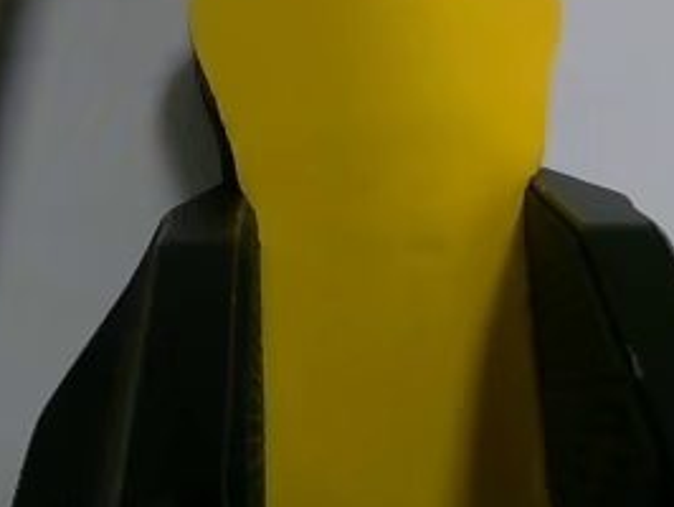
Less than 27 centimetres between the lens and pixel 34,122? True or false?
True.
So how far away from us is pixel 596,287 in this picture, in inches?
3.0 inches.
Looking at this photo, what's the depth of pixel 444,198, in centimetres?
9.4 centimetres.
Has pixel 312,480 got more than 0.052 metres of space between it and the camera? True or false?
True.
